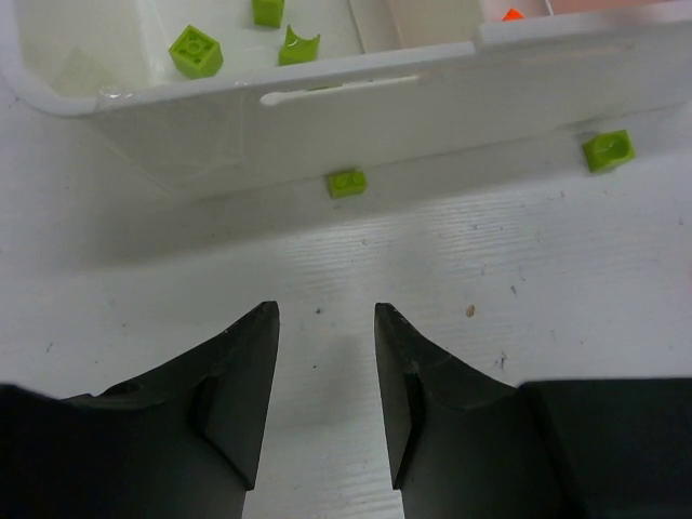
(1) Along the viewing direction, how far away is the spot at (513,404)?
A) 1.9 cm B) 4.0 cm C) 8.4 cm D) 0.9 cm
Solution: B) 4.0 cm
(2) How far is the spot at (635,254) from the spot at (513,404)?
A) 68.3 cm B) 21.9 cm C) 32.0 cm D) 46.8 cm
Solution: B) 21.9 cm
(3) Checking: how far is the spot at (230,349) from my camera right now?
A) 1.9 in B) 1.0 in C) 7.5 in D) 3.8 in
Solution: D) 3.8 in
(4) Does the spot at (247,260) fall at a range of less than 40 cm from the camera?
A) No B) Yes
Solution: B) Yes
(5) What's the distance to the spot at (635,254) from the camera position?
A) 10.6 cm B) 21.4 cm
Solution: B) 21.4 cm
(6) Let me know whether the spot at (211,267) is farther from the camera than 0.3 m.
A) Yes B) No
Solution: B) No
